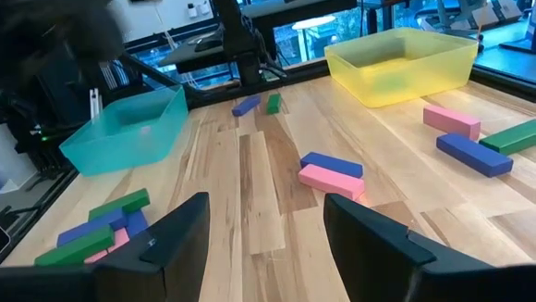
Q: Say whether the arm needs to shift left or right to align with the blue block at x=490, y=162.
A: From what I can see, right.
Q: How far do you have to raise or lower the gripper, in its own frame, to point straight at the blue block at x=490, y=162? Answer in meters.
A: The up/down offset of the blue block at x=490, y=162 from the tool axis, in the gripper frame, is 0.060 m down.
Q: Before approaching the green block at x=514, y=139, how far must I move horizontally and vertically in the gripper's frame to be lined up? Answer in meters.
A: In gripper coordinates, pointing the fingers straight at the green block at x=514, y=139 calls for a shift of 0.279 m to the right and 0.044 m down.
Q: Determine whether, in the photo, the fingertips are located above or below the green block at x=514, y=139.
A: In the photo, the fingertips are below the green block at x=514, y=139.
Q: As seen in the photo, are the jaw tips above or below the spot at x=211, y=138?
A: In the photo, the jaw tips are below the spot at x=211, y=138.
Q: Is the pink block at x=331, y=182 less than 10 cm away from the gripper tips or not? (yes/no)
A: no
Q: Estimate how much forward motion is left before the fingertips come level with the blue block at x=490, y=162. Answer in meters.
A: The blue block at x=490, y=162: 0.185 m.
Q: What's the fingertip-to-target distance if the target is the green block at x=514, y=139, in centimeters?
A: The fingertips are 35.3 cm from the green block at x=514, y=139.
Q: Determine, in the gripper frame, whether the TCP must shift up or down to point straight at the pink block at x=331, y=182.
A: To aim directly at the pink block at x=331, y=182, the end effector must shift, in its own frame, down.
